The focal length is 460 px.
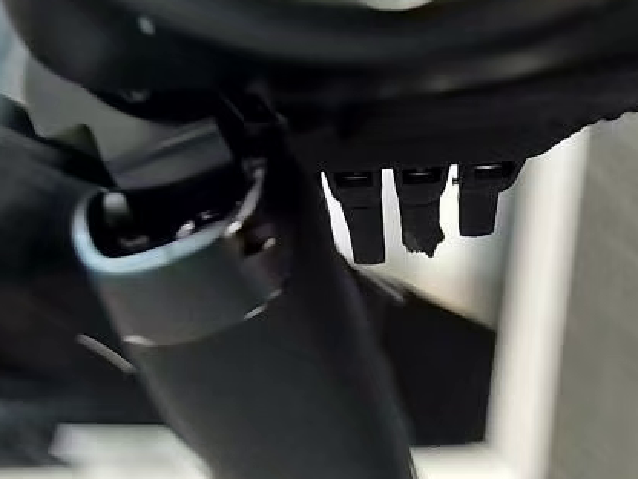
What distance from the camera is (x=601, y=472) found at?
484 millimetres

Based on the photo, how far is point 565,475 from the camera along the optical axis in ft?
1.675

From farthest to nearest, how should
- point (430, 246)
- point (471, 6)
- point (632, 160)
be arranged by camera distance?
point (632, 160) > point (430, 246) > point (471, 6)

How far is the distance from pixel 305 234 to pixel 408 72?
2.6cm

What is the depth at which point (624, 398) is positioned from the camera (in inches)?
19.36

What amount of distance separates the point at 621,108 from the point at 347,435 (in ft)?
0.218

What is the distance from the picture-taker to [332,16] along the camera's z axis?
0.048 meters

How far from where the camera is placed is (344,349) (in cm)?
7.6

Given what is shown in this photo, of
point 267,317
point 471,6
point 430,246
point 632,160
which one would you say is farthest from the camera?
point 632,160

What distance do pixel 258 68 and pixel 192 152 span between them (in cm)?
1.4

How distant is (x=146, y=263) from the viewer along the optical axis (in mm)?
62

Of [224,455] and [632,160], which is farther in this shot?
[632,160]

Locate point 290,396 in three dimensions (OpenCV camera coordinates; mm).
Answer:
(-5, 26, 74)

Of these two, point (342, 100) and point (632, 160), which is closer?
point (342, 100)

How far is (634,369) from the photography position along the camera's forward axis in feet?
1.620

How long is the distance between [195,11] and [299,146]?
0.072 feet

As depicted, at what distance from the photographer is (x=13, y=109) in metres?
0.212

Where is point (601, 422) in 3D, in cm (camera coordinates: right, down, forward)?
(33.4, 21.6, 50.1)

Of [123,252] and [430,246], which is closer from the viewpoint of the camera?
[123,252]

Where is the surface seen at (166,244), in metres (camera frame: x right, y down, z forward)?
(-0.020, 0.001, 0.063)

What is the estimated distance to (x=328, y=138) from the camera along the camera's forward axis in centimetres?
6.5

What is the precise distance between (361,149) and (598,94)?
0.102ft
